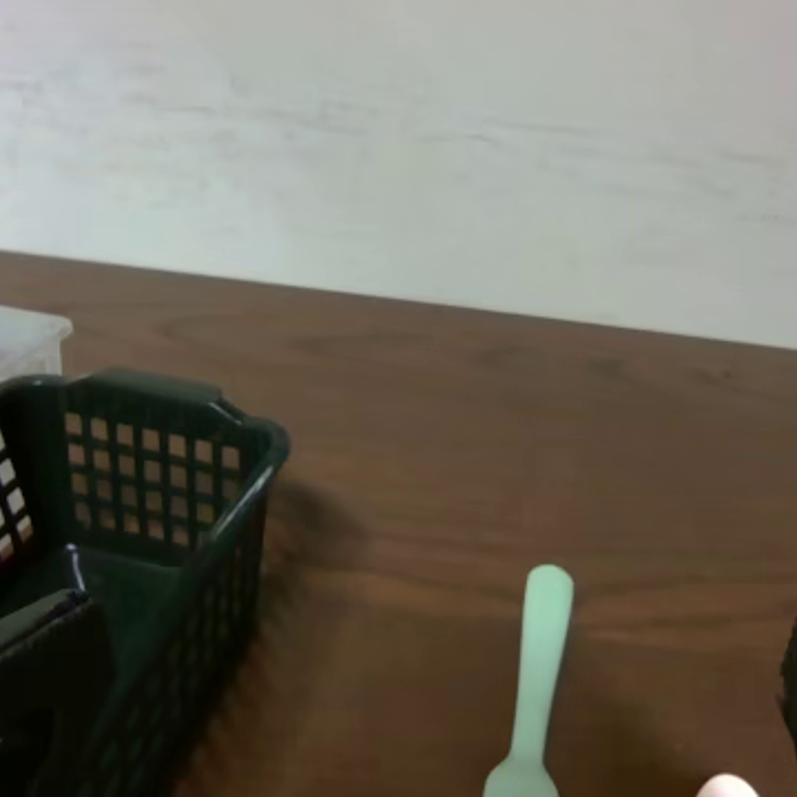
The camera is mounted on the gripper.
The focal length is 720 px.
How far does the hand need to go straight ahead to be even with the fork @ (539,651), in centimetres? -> About 16.4 centimetres, forward only.
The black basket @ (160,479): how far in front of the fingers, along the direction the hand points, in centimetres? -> 20.9 centimetres more.
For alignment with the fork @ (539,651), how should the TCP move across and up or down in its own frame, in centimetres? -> The alignment correction needed for the fork @ (539,651) in the tool frame is 4.1 centimetres to the right and 15.8 centimetres down.
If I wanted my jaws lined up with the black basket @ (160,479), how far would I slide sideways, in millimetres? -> 129 millimetres to the left to line up with the black basket @ (160,479).
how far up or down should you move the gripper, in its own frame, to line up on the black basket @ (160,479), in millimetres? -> The up/down offset of the black basket @ (160,479) from the tool axis, in the gripper's own frame, is 99 millimetres down.
